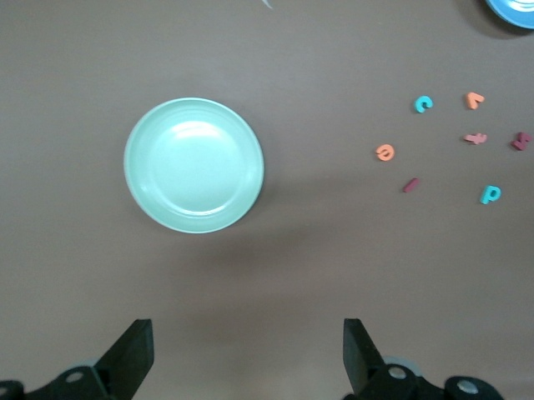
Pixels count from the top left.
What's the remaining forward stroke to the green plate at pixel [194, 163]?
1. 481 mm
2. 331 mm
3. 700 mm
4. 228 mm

2

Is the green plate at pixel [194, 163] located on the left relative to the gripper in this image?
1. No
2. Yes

2

